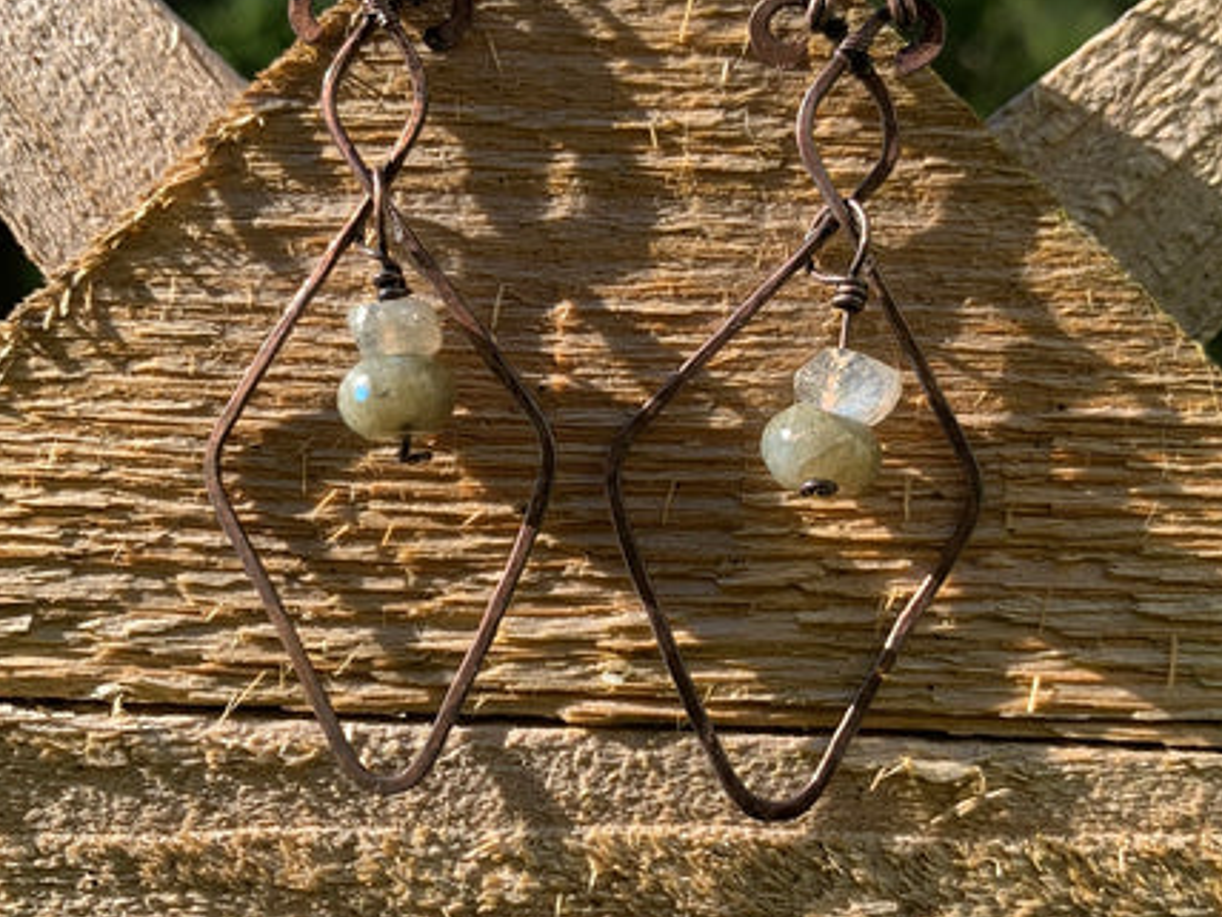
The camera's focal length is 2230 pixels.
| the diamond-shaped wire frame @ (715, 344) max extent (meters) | 0.053 |
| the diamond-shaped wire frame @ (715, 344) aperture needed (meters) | 0.023 |
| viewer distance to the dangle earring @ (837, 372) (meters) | 0.143 |
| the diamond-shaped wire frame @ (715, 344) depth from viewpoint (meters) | 0.144 |
